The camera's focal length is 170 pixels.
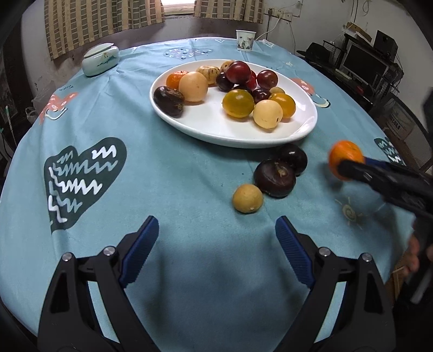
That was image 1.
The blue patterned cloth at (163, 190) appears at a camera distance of 15 centimeters.
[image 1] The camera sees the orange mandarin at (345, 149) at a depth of 13 centimeters.
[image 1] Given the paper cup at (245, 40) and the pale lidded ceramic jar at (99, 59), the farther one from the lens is the paper cup.
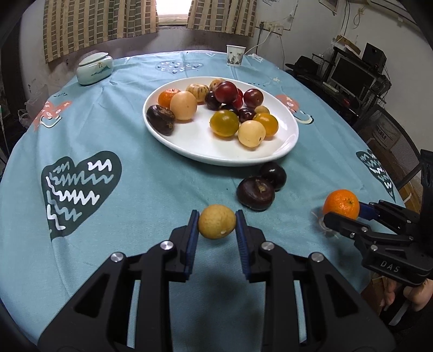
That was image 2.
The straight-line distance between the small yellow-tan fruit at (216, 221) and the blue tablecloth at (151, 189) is 10 centimeters.
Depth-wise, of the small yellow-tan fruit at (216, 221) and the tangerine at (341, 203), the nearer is the small yellow-tan fruit.
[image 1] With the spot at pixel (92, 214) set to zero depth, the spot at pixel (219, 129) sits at 7 centimeters.
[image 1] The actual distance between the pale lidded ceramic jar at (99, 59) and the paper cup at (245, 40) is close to 48 centimeters.
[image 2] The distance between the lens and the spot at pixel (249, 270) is 7 centimeters.
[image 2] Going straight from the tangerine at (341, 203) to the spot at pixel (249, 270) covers 14 centimeters.
